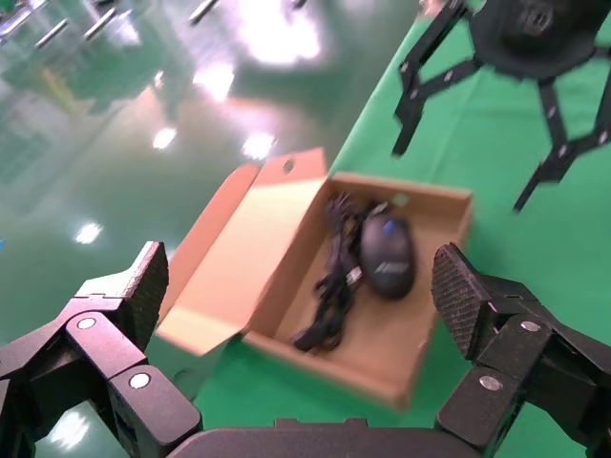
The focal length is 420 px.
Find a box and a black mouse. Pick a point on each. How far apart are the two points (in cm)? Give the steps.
Box: pixel (247, 264), depth ≈ 57.7 cm
Black mouse: pixel (388, 247), depth ≈ 44.7 cm
Gap across the image ≈ 16.2 cm
Depth gap = 57.7 - 44.7 = 13.0 cm
Distance = √(gap across the image² + depth gap²) = √(16.2² + 13.0²) = 20.8 cm
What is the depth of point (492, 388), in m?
0.084
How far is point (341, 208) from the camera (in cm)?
52.8
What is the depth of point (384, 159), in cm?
59.6
